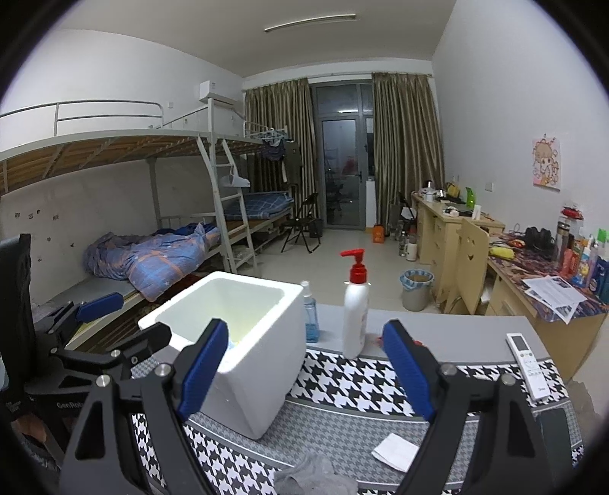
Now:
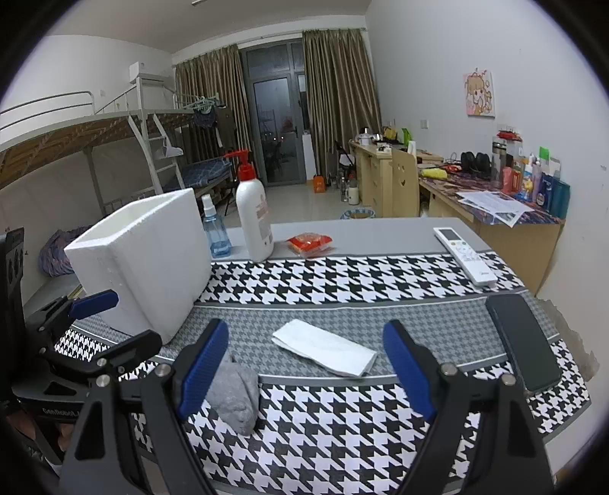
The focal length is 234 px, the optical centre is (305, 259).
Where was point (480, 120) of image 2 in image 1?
[545, 191]
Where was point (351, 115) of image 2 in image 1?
[415, 166]
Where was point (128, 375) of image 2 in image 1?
[211, 462]
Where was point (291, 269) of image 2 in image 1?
[383, 372]
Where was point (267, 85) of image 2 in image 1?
[335, 124]
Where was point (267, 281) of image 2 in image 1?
[360, 384]
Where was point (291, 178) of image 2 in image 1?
[351, 223]
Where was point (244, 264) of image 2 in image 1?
[334, 357]
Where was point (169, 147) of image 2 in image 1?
[236, 176]
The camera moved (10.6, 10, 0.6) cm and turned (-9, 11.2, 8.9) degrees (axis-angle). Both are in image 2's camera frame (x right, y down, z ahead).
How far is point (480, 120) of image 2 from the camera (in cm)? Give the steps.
Same point in image 1: (545, 191)
Lens distortion: too large to triangulate
Depth ≈ 89.1 cm
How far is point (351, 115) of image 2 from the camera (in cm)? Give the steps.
Same point in image 1: (415, 166)
Lens distortion: too large to triangulate
Depth ≈ 302.6 cm
